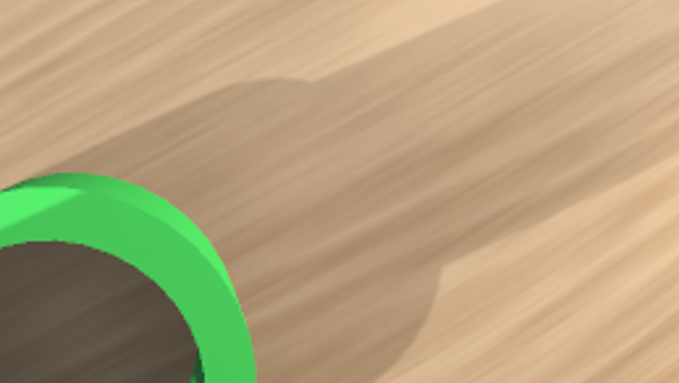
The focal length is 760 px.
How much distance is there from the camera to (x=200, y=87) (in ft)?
0.727

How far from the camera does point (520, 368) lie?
0.254 metres

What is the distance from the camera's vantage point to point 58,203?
0.170 m

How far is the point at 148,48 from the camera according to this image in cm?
21.7

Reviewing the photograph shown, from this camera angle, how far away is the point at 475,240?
0.805ft

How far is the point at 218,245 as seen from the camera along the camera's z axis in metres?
0.227
